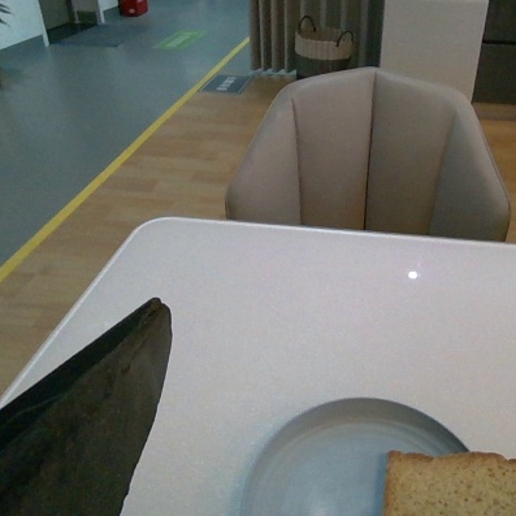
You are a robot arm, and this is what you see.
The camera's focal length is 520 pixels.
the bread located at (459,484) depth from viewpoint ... 39.6 cm.
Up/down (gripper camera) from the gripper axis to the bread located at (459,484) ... Down.
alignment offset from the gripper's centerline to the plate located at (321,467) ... 1.8 cm to the left; 34.2 cm down.
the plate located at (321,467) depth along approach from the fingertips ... 19.6 cm.
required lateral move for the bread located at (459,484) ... Right.
